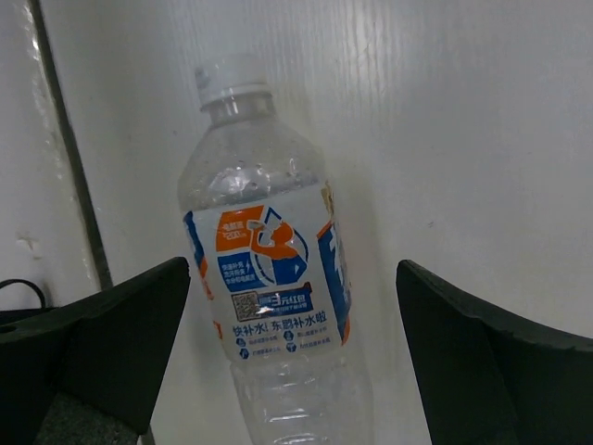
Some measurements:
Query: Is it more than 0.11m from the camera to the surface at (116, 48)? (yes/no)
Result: Yes.
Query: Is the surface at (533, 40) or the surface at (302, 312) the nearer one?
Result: The surface at (302, 312).
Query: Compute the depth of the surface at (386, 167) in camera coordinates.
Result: 0.193m.
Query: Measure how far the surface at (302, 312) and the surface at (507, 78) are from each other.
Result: 0.150m.
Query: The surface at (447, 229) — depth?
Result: 0.197m.
